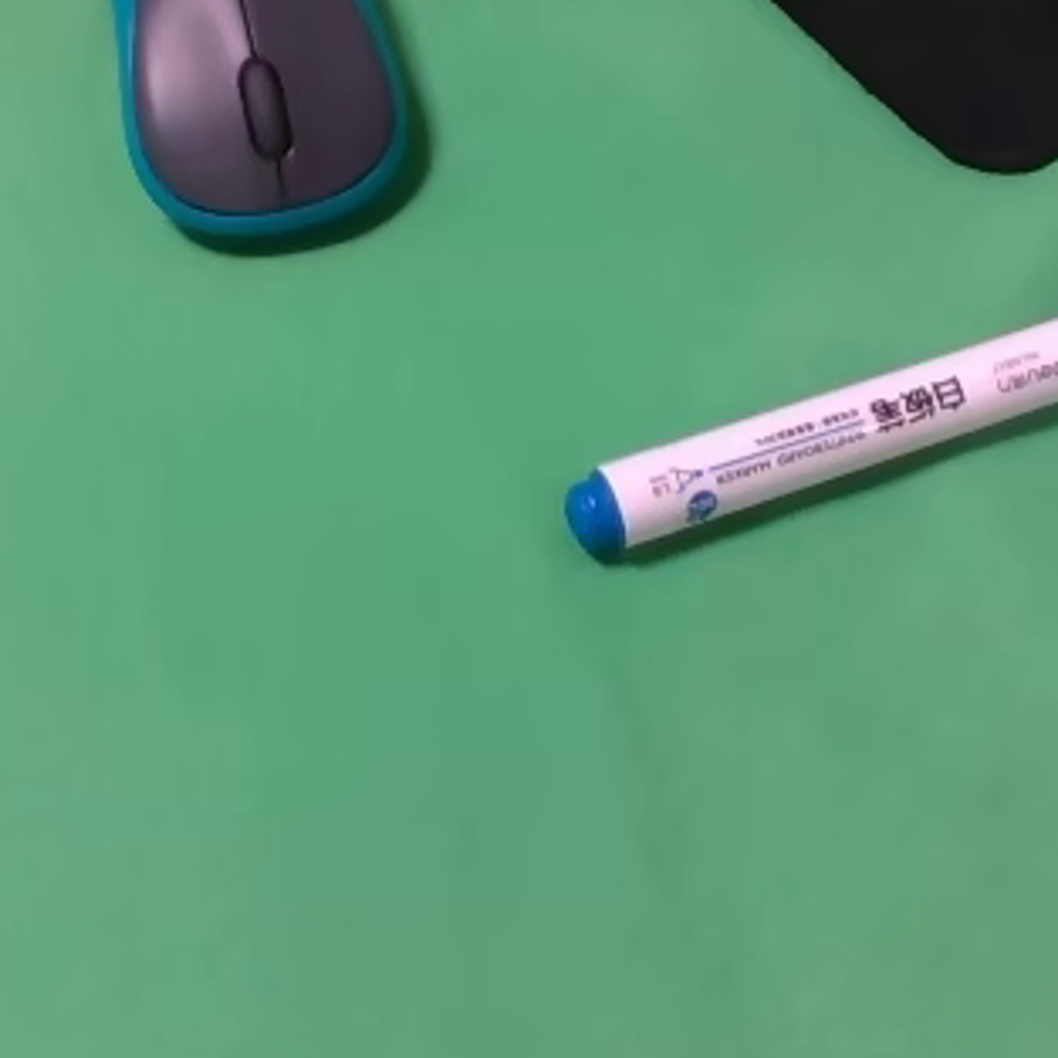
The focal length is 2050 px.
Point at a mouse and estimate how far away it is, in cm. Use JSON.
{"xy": [265, 49], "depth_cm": 43.3}
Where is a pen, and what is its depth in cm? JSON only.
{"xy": [921, 403], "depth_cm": 39.6}
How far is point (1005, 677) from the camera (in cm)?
38.2
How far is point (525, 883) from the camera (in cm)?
36.6
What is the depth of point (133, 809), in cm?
37.6
